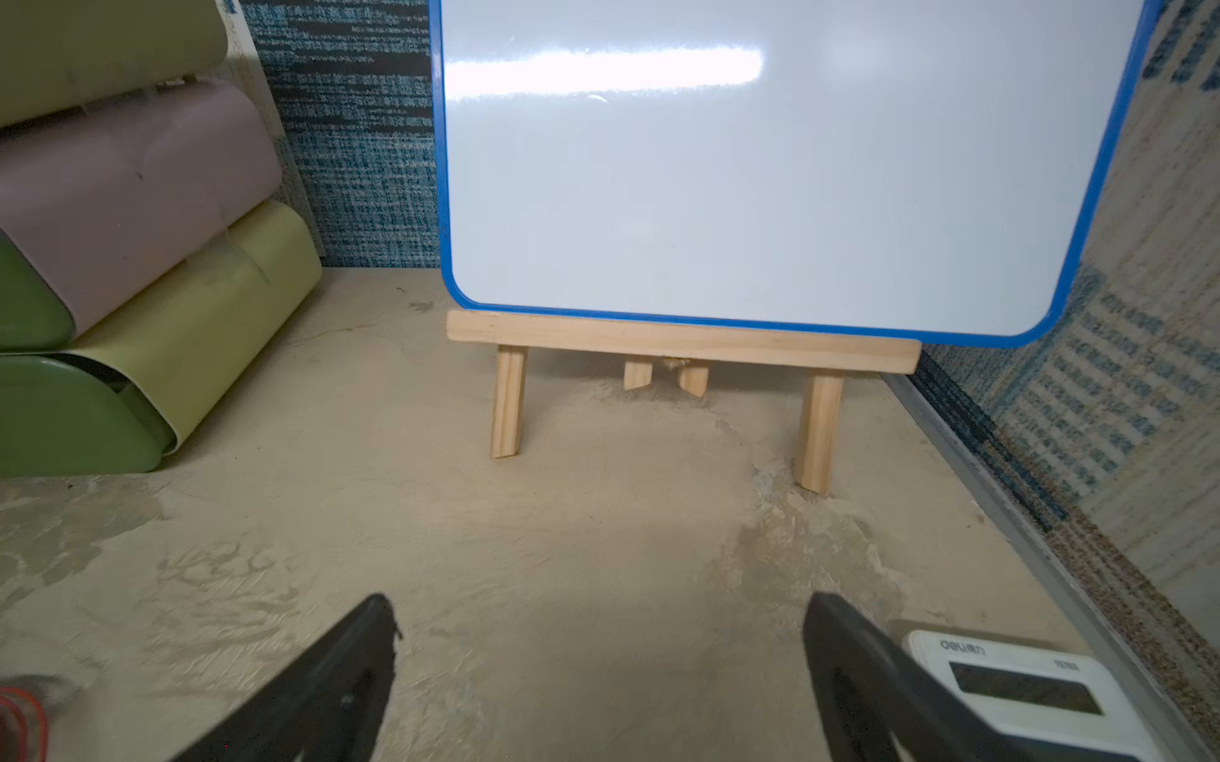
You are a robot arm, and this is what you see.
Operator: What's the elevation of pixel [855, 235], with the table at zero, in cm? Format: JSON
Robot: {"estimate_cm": 13}
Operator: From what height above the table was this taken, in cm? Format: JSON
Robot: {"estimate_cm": 20}
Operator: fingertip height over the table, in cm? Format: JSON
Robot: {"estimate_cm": 10}
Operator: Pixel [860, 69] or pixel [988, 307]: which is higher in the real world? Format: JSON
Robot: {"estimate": "pixel [860, 69]"}
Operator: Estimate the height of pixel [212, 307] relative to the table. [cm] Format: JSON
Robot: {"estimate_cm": 5}
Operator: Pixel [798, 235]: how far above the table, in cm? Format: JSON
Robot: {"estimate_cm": 13}
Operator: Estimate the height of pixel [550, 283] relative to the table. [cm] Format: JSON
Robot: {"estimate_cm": 10}
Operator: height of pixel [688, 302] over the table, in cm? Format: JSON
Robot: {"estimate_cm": 10}
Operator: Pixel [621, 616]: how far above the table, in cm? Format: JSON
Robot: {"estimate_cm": 0}
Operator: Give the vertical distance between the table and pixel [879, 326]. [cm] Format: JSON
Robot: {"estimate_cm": 9}
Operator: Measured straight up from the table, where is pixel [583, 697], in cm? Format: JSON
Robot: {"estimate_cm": 0}
